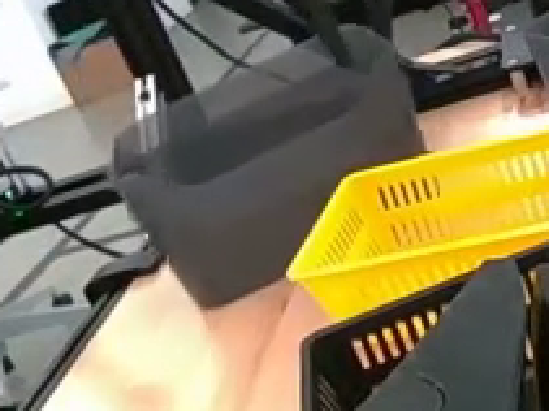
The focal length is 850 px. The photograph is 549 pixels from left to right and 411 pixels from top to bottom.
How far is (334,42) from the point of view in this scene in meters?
0.562

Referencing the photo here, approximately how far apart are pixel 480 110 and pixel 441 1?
0.325 m

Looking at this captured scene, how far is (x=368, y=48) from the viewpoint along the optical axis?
0.559 m

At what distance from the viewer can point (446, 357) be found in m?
0.075

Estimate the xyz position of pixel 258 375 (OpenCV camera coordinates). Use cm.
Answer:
(-0.6, 9.6, 49.7)

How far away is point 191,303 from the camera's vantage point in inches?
24.14

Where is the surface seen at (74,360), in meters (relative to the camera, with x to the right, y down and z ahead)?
(-0.128, 0.102, 0.613)

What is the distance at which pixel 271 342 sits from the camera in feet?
1.723

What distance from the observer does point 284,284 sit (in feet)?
1.924

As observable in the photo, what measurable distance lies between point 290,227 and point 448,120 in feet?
0.687

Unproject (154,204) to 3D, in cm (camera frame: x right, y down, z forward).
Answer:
(-7.3, -0.2, 56.9)

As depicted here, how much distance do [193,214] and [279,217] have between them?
0.055 m

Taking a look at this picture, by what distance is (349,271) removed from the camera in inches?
16.39

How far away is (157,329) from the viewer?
0.604 metres

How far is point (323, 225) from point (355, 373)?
0.371 feet

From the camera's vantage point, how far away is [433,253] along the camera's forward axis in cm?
39.7

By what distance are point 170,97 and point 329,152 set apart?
0.924 ft
